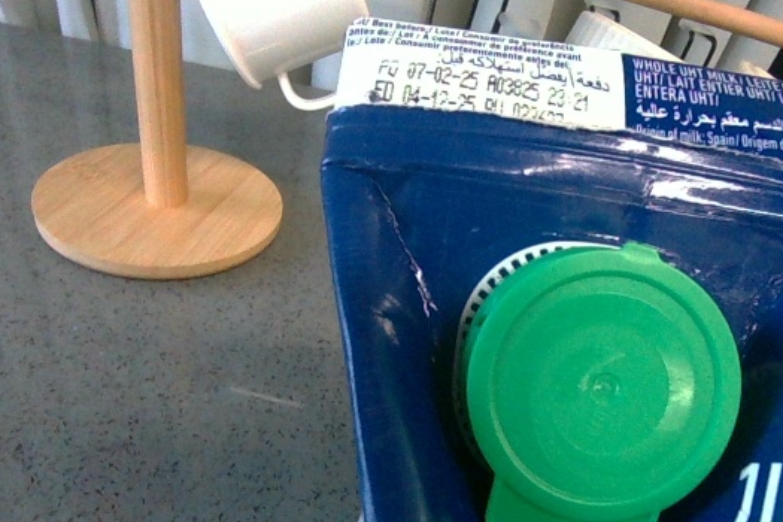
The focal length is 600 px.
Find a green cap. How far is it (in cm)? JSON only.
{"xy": [601, 360], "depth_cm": 6.8}
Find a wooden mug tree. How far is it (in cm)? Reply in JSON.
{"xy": [158, 208], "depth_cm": 32.8}
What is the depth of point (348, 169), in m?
0.074
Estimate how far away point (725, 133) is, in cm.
8.1
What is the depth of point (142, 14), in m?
0.265
